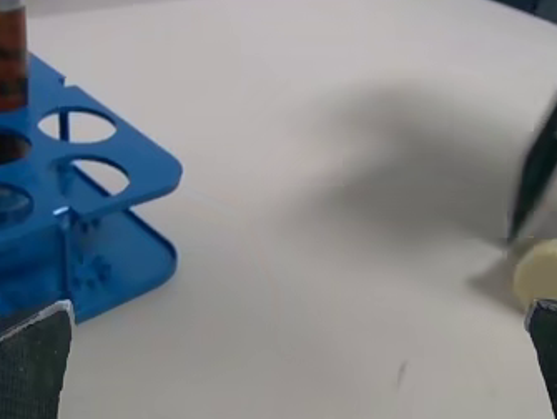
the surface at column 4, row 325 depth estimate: 8.2 cm
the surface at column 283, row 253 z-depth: 26.5 cm
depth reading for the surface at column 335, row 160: 33.8 cm
